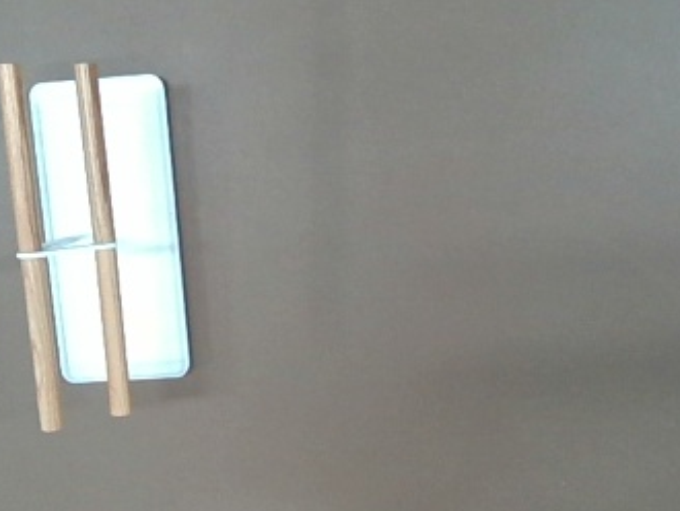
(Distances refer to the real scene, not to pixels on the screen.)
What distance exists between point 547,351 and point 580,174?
0.468 feet

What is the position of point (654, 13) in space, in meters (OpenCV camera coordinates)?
(0.237, -0.182, 0.623)

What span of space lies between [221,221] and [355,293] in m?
0.122

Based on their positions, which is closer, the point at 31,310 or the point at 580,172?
the point at 31,310

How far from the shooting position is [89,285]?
2.107 ft

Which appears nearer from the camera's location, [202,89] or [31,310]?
[31,310]

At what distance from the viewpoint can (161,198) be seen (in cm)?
63.3

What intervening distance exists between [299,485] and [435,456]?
0.381ft

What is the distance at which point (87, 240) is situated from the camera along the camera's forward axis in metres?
0.626

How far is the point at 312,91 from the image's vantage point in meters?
0.630

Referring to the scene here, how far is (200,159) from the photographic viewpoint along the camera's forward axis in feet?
2.085

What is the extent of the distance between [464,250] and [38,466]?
40.2cm

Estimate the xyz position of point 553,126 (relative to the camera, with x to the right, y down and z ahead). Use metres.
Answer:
(0.164, -0.099, 0.632)

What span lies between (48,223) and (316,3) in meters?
0.274

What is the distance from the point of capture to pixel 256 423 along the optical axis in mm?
656

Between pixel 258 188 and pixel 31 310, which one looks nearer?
pixel 31 310

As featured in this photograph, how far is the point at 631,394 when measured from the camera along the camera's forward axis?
652mm

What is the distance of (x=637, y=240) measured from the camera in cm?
64.0

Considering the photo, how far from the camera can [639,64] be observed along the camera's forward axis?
0.627 meters

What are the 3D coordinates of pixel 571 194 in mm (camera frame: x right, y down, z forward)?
(181, -47, 637)

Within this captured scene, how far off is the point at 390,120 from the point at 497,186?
0.099 m
